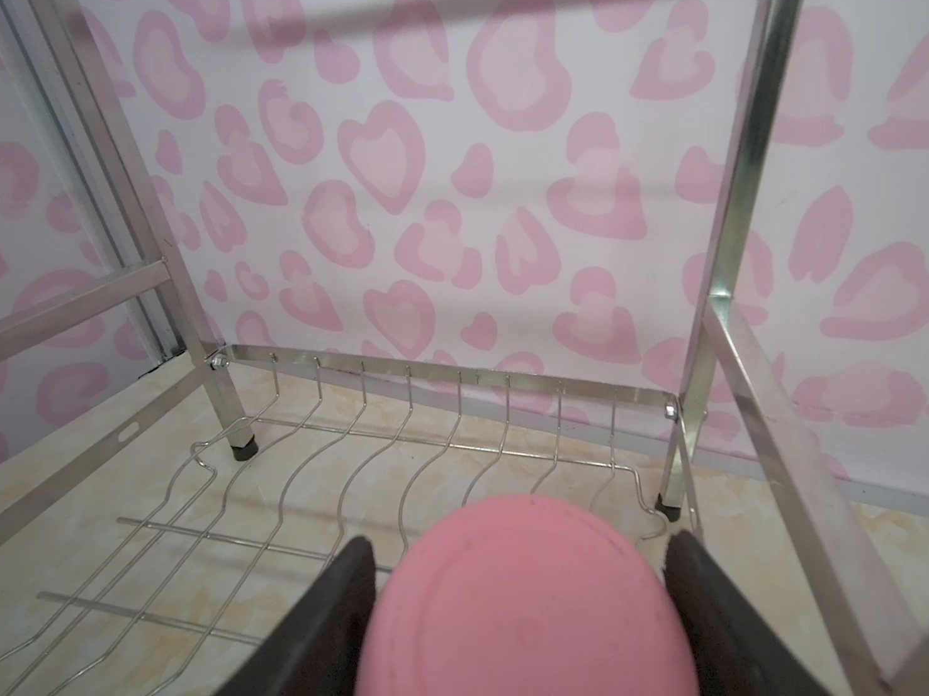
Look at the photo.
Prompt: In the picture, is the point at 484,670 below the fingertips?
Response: yes

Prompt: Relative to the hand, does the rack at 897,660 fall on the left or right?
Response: right

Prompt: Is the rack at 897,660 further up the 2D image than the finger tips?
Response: no

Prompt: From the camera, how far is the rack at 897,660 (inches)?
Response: 3.0

